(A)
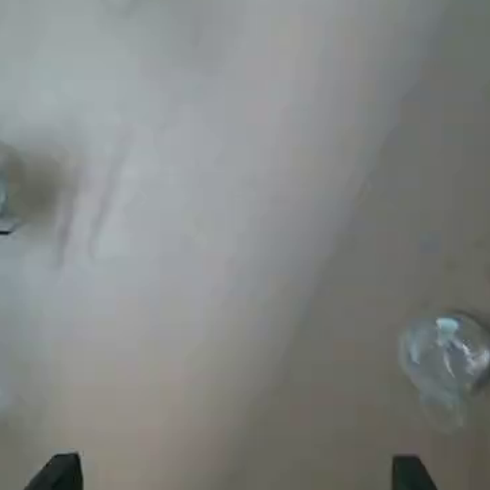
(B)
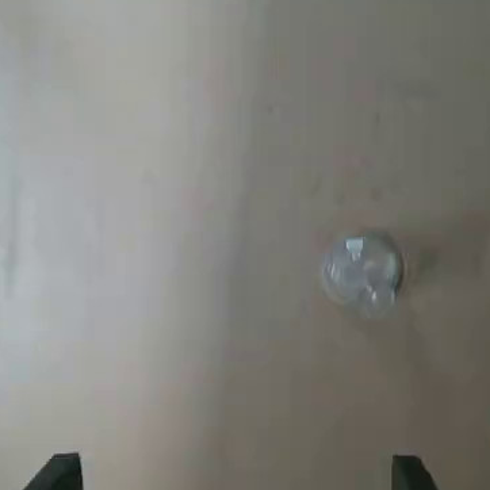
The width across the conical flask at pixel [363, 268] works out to nine centimetres.
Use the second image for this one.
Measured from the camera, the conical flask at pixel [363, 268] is sixty centimetres away.
